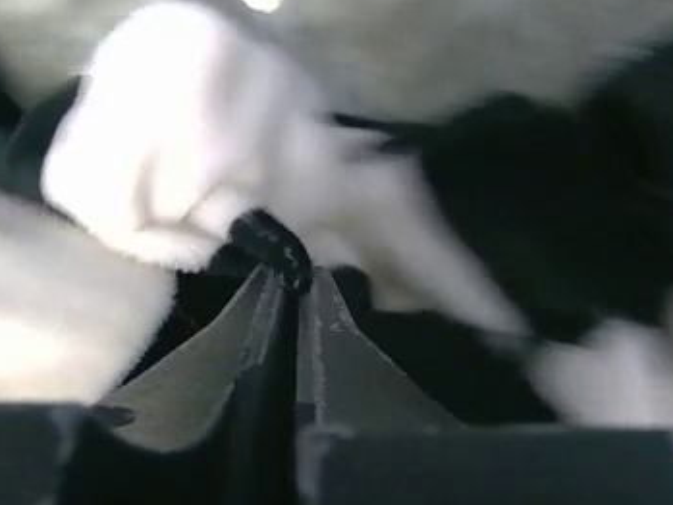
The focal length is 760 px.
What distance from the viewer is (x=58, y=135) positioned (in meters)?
0.155

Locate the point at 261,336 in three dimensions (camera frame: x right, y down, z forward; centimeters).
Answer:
(-1.0, 1.1, 10.4)

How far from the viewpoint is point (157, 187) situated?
153 mm

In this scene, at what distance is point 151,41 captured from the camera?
14.9cm

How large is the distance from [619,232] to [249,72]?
0.080 metres

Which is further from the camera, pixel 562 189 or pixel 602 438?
pixel 562 189

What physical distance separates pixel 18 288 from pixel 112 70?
0.156 ft

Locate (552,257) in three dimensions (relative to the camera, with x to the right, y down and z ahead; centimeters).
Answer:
(4.1, 0.1, 14.6)

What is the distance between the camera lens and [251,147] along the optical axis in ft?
0.511

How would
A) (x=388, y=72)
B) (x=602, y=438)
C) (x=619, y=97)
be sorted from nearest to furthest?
1. (x=602, y=438)
2. (x=619, y=97)
3. (x=388, y=72)

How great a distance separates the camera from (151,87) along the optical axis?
148mm

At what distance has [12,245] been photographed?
0.151 metres

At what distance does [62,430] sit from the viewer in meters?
0.036

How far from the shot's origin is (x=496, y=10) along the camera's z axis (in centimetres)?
17.0

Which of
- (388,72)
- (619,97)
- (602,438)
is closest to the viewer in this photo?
(602,438)

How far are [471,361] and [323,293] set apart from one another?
3.8cm

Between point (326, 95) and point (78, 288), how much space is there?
0.232 feet

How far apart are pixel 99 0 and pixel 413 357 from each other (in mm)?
105

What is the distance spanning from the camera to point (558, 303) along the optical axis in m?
0.145

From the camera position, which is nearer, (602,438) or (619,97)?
(602,438)

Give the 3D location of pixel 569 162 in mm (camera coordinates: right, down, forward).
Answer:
(46, -18, 149)

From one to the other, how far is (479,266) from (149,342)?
0.224ft
